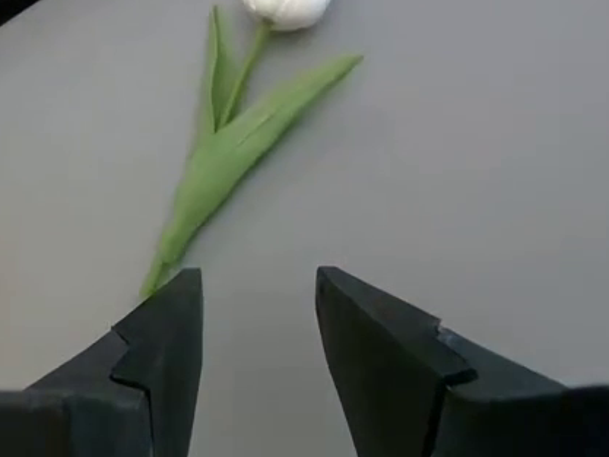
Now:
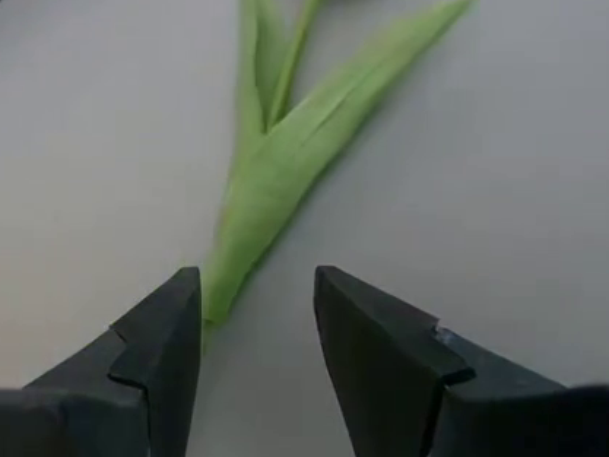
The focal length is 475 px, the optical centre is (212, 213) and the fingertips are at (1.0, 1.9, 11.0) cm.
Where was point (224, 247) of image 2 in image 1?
[179, 210]
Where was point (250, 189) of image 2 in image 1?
[202, 170]
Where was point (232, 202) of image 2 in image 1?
[188, 178]
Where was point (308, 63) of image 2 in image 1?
[251, 85]
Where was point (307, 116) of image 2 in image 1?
[246, 123]
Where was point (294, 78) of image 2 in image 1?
[240, 95]
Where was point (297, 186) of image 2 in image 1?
[235, 171]
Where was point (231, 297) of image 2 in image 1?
[180, 248]
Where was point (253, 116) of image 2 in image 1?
[208, 119]
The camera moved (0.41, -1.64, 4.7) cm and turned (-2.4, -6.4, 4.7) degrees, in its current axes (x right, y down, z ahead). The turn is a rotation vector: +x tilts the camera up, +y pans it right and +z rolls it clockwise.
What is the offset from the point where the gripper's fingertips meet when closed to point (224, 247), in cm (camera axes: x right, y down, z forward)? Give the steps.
Same point in image 1: (179, 210)
Lens distortion: small
Without the rotation = (179, 210) rotated by (2.4, 6.4, -4.7) degrees = (231, 191)
Shift in y = 191 - 247 = -56 px
Pixels from centre = 191 - 213 = -22 px
Depth = (focal length * move down - pixels from centre * move ahead) / shift = (475 * (-1.64) - (-22) * 4.7) / (-56) = (-779 - (-103.4)) / (-56) = -675.6 / (-56) = 12.1 cm
Right of the camera = (x - centre x) * depth / focal length = (224 - 212) * 12.1 / 475 = 0.3 cm
Down from the camera = (y - centre y) * depth / focal length = (247 - 213) * 12.1 / 475 = 0.9 cm
Offset = (right, down, depth) - fingertips = (0.3, 0.9, 12.1) - (1.0, 1.9, 11.0) = (-0.7, -1.0, 1.1) cm
Would closing now pinch that exact spot? maybe
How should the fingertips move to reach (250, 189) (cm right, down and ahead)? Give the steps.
Same point in image 1: (202, 170)
Lens distortion: small
Without the rotation = (202, 170) rotated by (2.4, 6.4, -4.7) degrees = (251, 148)
Shift in y = 148 - 189 = -41 px
Pixels from centre = 148 - 213 = -65 px
Depth = (focal length * move down - pixels from centre * move ahead) / shift = (475 * (-1.64) - (-65) * 4.7) / (-41) = (-779 - (-305.5)) / (-41) = -473.5 / (-41) = 11.5 cm
Right of the camera = (x - centre x) * depth / focal length = (250 - 212) * 11.5 / 475 = 0.9 cm
Down from the camera = (y - centre y) * depth / focal length = (189 - 213) * 11.5 / 475 = -0.6 cm
Offset = (right, down, depth) - fingertips = (0.9, -0.6, 11.5) - (1.0, 1.9, 11.0) = (-0.1, -2.5, 0.5) cm
Would closing now pinch that exact spot? no
